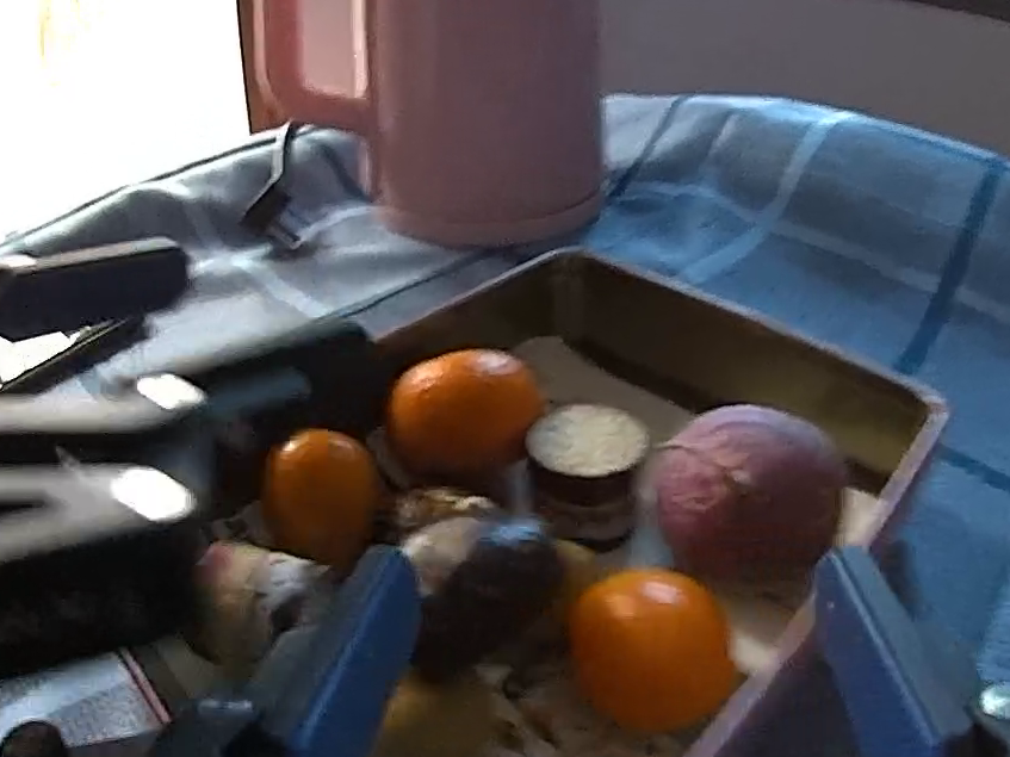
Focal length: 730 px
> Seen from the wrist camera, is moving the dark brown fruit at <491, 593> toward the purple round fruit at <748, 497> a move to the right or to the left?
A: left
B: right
B
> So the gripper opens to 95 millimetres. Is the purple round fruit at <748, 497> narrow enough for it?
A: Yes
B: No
A
